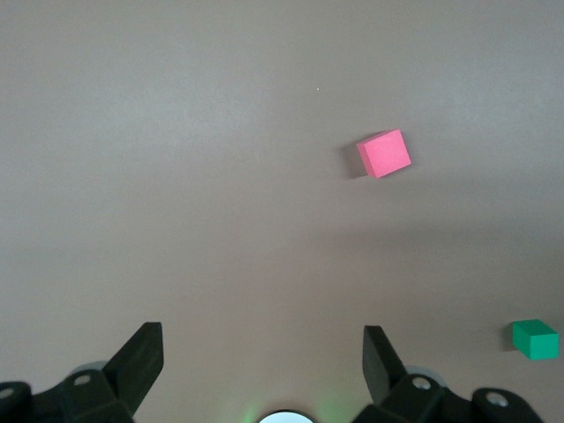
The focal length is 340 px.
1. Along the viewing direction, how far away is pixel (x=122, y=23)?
22.0 inches.
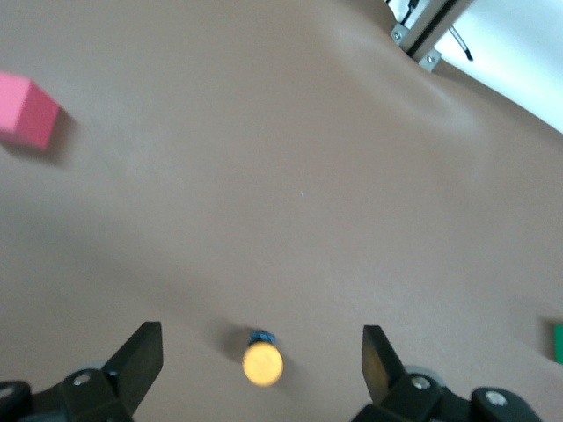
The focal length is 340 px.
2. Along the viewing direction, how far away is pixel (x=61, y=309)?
15.2 inches.
